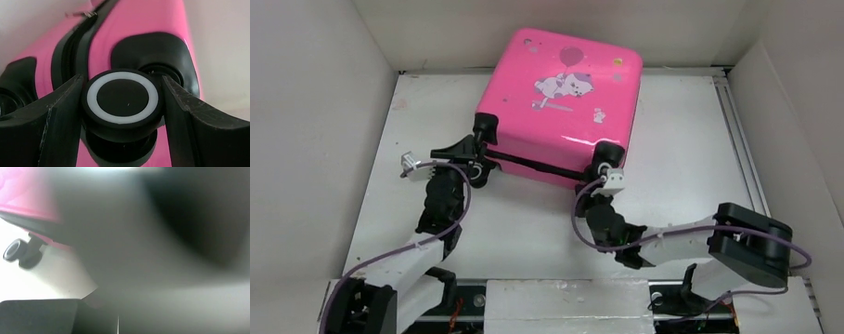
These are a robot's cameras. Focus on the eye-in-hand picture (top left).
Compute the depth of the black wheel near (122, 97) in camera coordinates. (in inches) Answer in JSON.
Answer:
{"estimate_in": 5.0}
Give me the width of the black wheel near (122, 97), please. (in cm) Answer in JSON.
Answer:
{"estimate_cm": 4.6}
